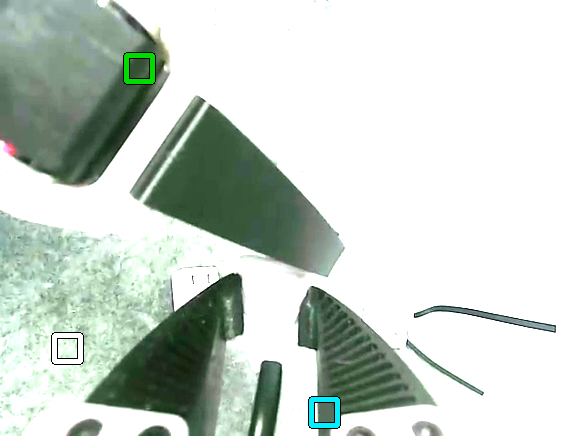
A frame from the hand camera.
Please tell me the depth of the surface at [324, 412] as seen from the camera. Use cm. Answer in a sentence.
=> From the look of it, the surface at [324, 412] is 8.6 cm from the camera.
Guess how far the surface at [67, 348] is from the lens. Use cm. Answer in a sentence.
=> In camera coordinates, the surface at [67, 348] has a depth of 25.6 cm.
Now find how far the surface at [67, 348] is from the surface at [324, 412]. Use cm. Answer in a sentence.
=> The straight-line distance between the surface at [324, 412] and the surface at [67, 348] is 23.0 cm.
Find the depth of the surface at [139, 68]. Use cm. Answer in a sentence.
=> The distance from the camera to the surface at [139, 68] is 7.5 cm.
